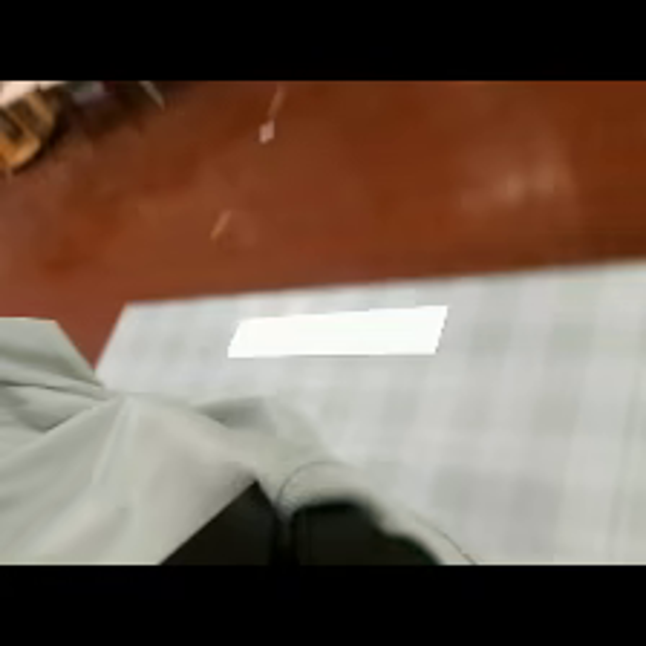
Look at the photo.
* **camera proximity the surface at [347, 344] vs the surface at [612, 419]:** the surface at [612, 419]
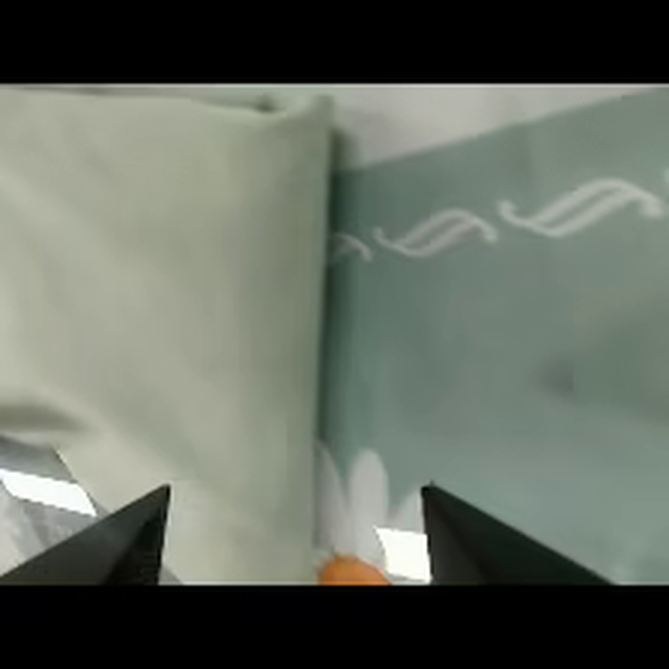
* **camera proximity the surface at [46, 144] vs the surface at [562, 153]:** the surface at [562, 153]
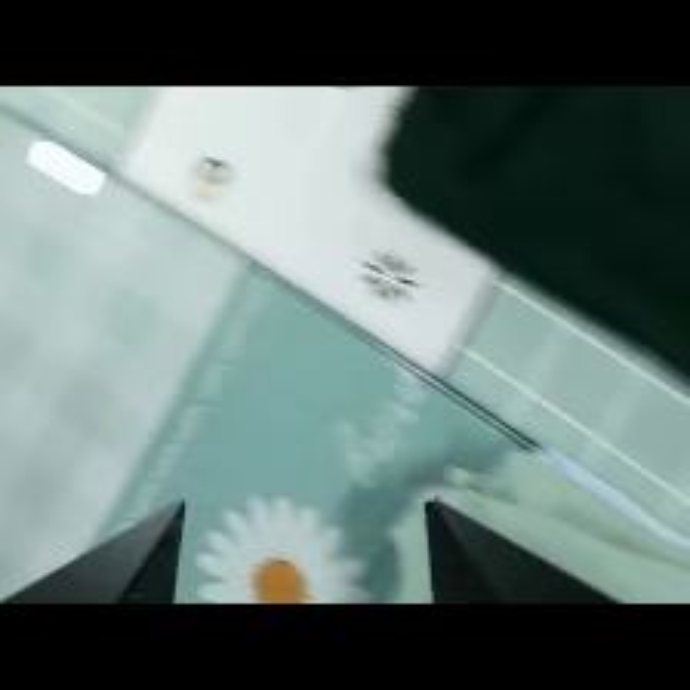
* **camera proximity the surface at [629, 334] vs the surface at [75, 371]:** the surface at [629, 334]
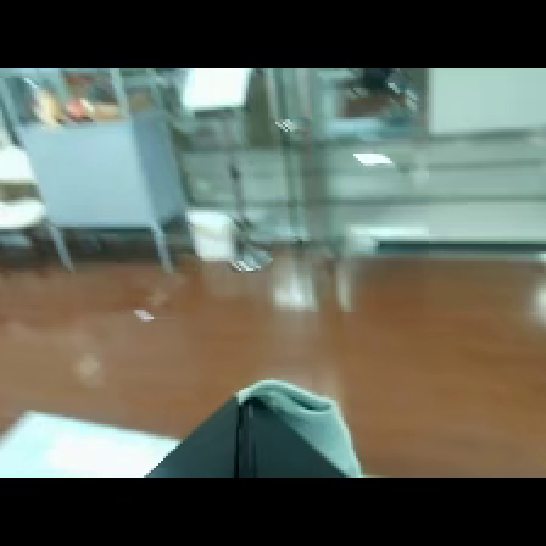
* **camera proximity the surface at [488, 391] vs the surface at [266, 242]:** the surface at [488, 391]
